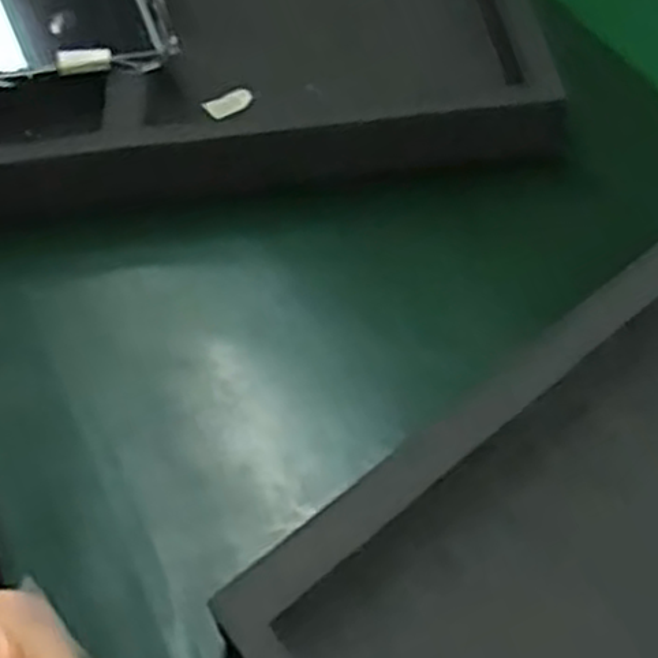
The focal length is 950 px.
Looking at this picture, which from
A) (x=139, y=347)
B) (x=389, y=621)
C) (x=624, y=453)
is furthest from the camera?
(x=139, y=347)

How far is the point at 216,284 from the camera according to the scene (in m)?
0.452

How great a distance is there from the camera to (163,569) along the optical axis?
36.6cm

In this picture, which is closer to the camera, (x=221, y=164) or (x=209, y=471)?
(x=209, y=471)

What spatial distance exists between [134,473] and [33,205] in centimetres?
14.8

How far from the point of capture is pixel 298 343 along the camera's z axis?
1.424 ft

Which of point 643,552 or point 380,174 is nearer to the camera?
point 643,552

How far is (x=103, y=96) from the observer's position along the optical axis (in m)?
0.484

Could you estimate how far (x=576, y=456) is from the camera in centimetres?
36.7

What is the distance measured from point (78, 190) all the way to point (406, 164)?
0.157 m

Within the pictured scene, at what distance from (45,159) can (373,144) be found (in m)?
0.153

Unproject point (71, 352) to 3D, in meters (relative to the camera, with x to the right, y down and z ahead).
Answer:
(-0.111, 0.009, 0.437)

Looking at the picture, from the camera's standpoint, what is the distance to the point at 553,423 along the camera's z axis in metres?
0.370

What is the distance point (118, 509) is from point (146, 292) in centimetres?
10.9

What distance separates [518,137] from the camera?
0.462 meters

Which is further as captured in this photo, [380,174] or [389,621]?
[380,174]

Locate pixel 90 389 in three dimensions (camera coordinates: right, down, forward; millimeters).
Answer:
(-100, 25, 426)

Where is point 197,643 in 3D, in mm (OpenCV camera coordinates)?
(-44, 109, 352)

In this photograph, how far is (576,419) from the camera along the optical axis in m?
0.371

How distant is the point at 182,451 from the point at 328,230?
131 mm

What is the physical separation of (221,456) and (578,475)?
14.1cm

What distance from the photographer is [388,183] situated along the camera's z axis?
47.4 cm

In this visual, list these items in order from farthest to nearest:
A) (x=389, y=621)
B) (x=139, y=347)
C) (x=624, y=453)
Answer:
(x=139, y=347) → (x=624, y=453) → (x=389, y=621)
